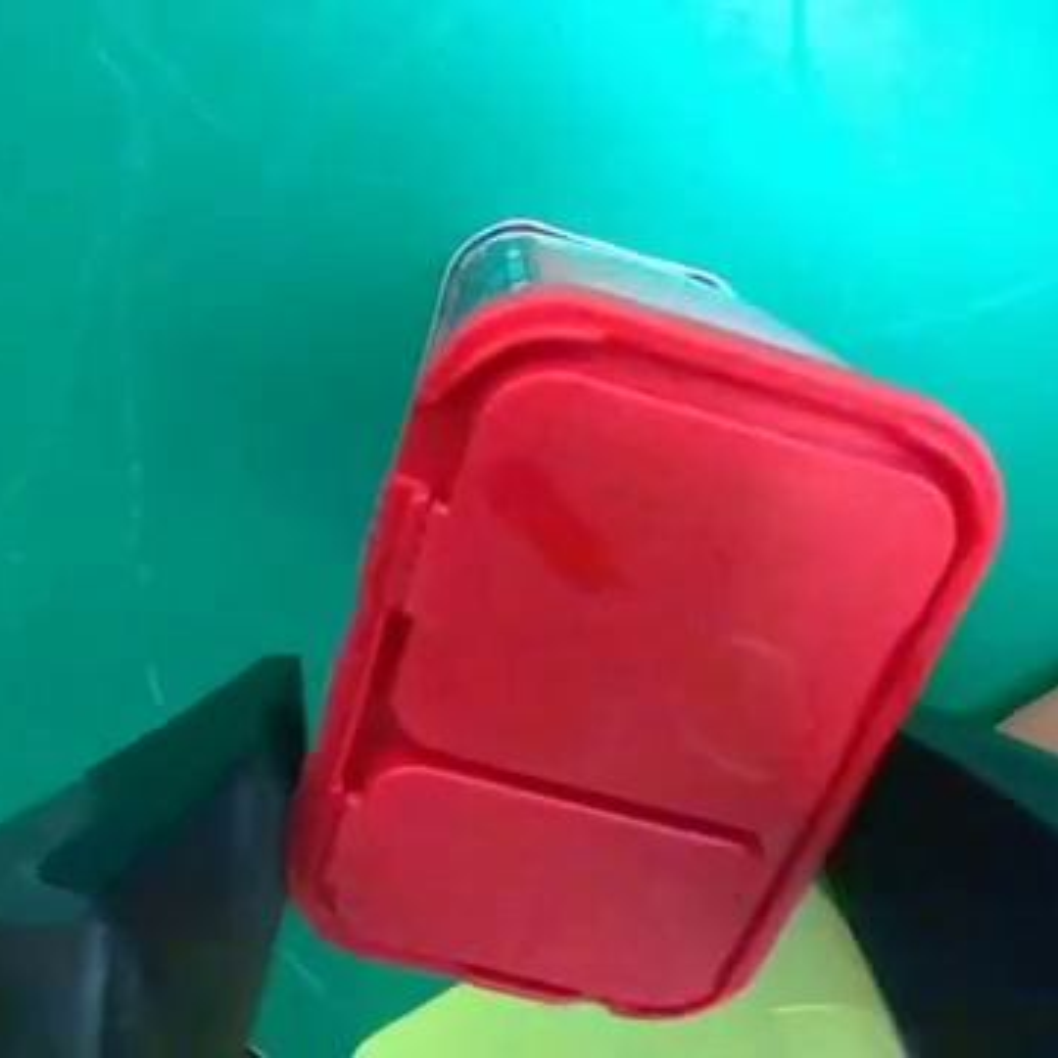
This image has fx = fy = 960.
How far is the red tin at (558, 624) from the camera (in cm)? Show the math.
True span: about 4.5 cm
Endpoints: (365, 565), (896, 727)
Apparent span = sqrt((896 - 365)^2 + (727 - 565)^2) = 555 px
Distance = focal length * true span / apparent span = 960 * 4.5 / 555 = 7.8 cm
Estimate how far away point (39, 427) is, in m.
0.154
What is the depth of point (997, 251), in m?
0.141
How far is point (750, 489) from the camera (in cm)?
7.0
